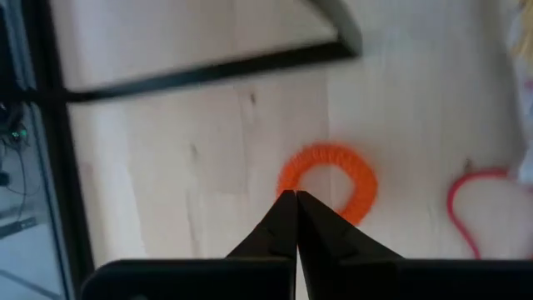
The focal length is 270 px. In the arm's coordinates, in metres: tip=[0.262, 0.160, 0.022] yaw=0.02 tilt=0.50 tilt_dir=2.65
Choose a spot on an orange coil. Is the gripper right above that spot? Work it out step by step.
Orange coil: at (317, 154)
Spot straight below the gripper: (313, 185)
Error right in the picture ≈ 0.002 m
Error up in the picture ≈ 0.016 m
Picture right, in the arm's axes = (cos(yaw), sin(yaw)) = (cos(0.02), sin(0.02)) = (1.000, 0.020)
Picture up, in the arm's axes = (-sin(yaw), cos(yaw)) = (-0.020, 1.000)
Move = error right * picture right + error up * picture up = 0.002 * (1.000, 0.020) + 0.016 * (-0.020, 1.000) = (0.002, 0.016) m
New position = tip + move = (0.262, 0.160) + (0.002, 0.016) = (0.264, 0.176) m
Distance to move = sqrt(0.002^2 + 0.016^2) = 0.016 m
Lined up (within 0.02 m)? 0.016 < 0.02, so yes
